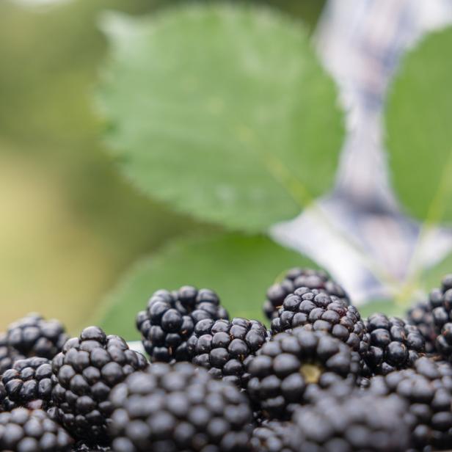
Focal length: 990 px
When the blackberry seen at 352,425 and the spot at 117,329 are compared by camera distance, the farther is the spot at 117,329.
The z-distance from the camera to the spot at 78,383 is 21.9 cm.
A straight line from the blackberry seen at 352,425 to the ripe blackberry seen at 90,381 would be 6.2 cm long.
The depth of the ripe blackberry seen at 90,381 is 22.0 cm.
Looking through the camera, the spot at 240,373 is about 22.4 cm away.
